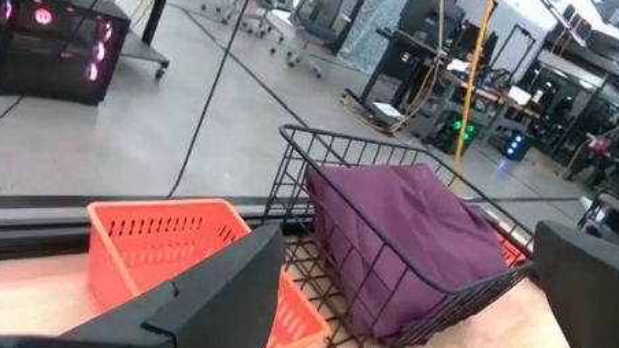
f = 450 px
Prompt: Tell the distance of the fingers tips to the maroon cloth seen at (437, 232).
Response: 38.3cm

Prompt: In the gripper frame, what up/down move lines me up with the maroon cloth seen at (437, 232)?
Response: down: 18.4cm

